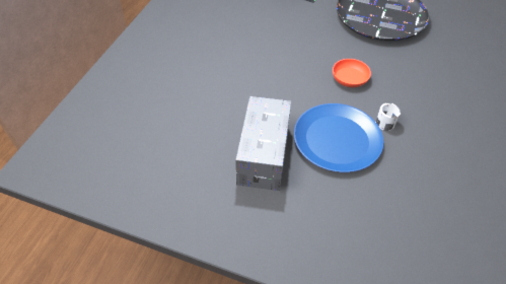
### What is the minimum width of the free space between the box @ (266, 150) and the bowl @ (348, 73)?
165 millimetres

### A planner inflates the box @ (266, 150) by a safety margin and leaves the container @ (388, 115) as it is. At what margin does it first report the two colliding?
181 millimetres

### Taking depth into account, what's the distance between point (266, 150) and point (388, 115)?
305 millimetres

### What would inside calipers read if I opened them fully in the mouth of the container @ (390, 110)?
34 millimetres

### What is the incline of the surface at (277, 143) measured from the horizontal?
0 deg

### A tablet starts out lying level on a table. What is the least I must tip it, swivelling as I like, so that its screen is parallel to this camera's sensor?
39 deg

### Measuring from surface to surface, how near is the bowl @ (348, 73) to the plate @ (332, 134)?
55 millimetres

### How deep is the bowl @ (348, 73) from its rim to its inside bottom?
18 millimetres

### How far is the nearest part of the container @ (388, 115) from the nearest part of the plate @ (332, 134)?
6 millimetres

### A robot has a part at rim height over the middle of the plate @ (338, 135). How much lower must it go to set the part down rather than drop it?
10 millimetres

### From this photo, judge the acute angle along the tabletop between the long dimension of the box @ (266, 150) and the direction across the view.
81 deg

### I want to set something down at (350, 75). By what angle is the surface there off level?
0 deg

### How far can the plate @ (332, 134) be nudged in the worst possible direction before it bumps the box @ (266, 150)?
12 millimetres

